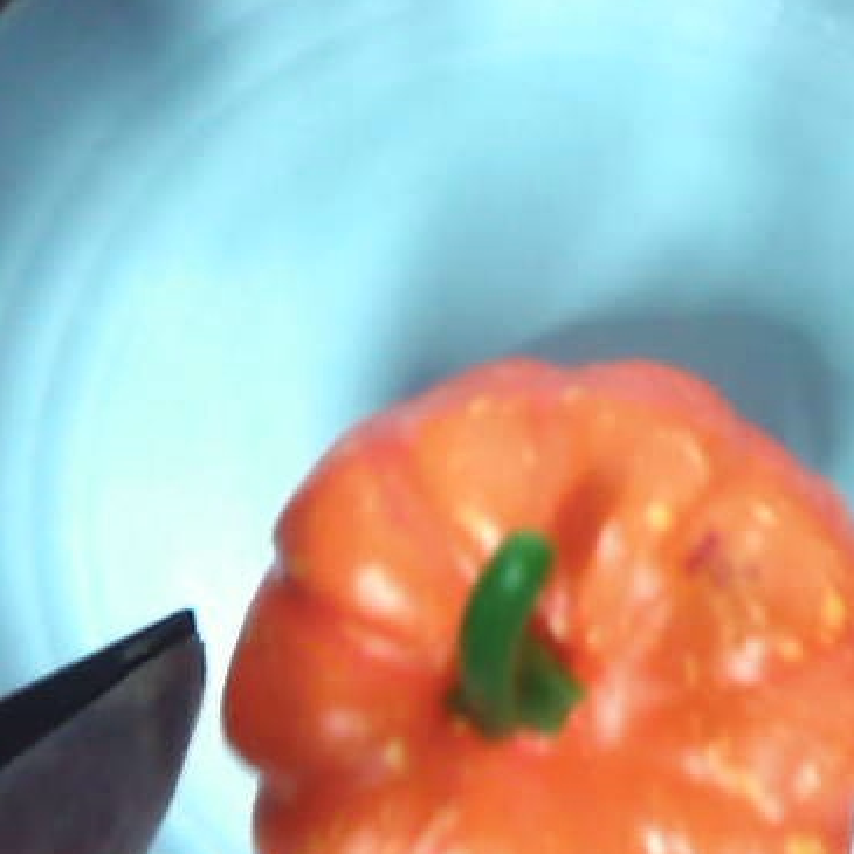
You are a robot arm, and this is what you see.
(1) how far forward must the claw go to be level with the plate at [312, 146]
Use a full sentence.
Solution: Depth-wise, along the approach, the plate at [312, 146] lies in front of the fingers by 0.048 meters.
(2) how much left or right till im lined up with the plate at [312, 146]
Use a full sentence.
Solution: The left/right gap between the gripper fingers and the plate at [312, 146] measures 0.040 meters left.
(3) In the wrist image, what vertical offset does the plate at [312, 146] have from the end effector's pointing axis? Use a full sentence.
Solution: In the tool frame, the up-or-down offset from the tool line to the plate at [312, 146] is 0.056 meters up.
